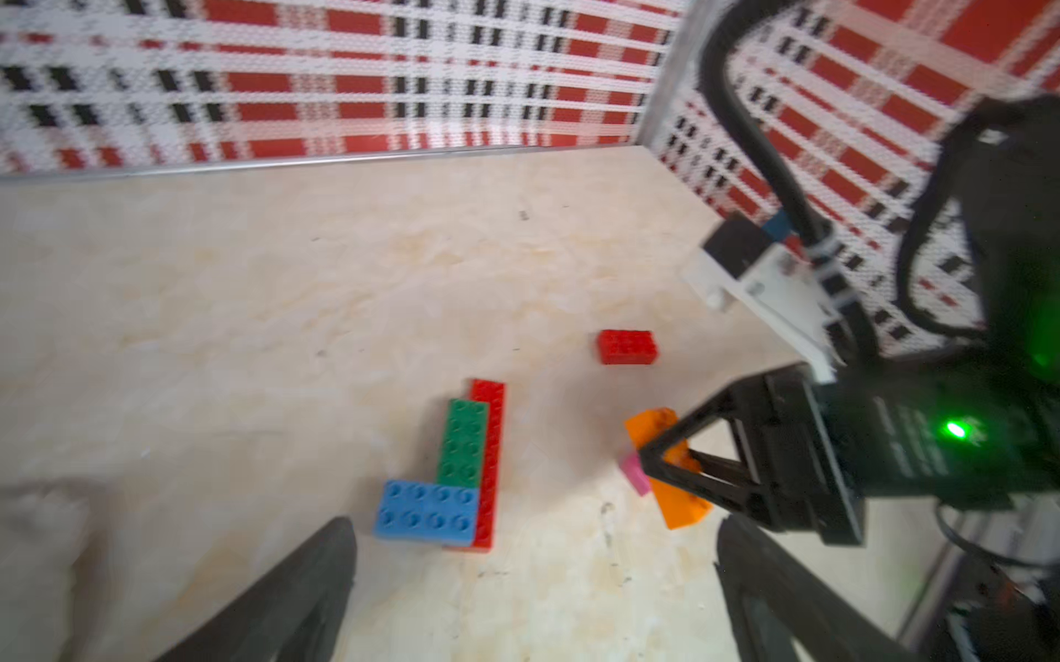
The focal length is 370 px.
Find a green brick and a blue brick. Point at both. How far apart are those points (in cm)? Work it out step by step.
Green brick: pixel (465, 423), depth ≈ 28.9 cm
Blue brick: pixel (425, 511), depth ≈ 24.6 cm
Offset in the image plane ≈ 4.8 cm
Depth offset = 28.9 - 24.6 = 4.3 cm
Total distance = sqrt(offset in the image plane^2 + depth offset^2) = sqrt(4.8^2 + 4.3^2) = 6.4 cm
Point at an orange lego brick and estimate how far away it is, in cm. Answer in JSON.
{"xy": [682, 506], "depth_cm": 21.5}
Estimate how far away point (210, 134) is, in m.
0.46
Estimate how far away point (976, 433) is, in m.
0.13
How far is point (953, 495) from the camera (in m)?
0.14
